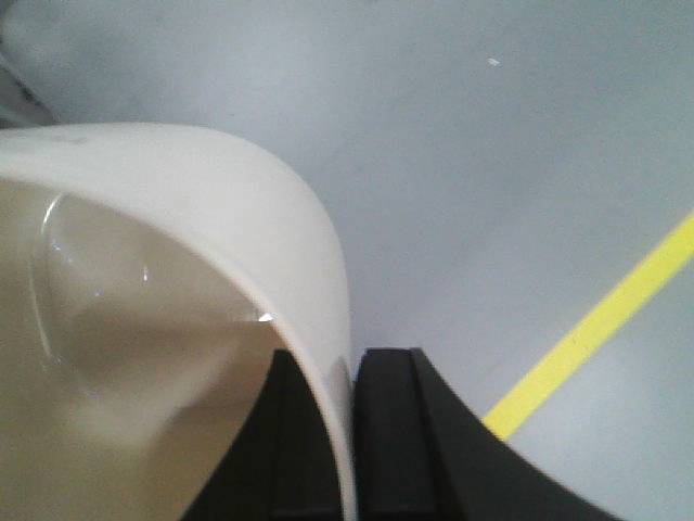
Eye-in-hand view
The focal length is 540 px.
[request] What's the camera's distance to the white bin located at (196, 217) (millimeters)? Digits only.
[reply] 89
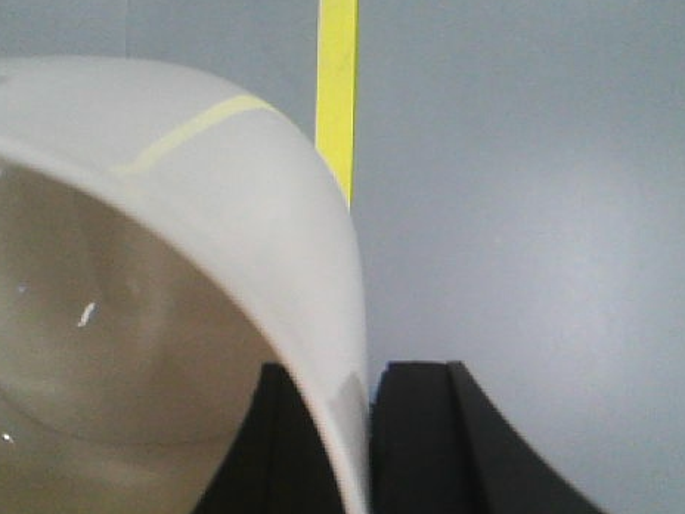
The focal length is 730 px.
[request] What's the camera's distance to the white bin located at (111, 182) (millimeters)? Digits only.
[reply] 78
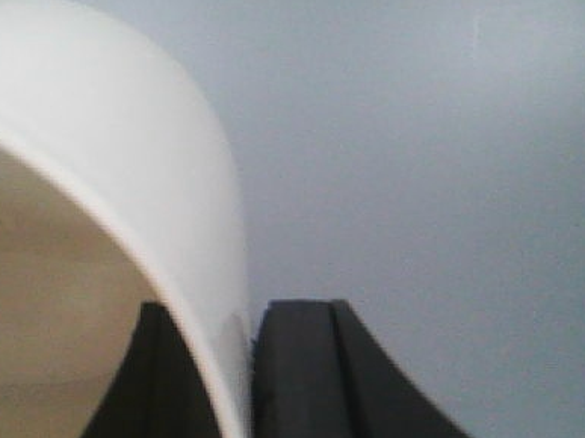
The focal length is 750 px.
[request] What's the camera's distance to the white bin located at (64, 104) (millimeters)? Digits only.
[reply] 112
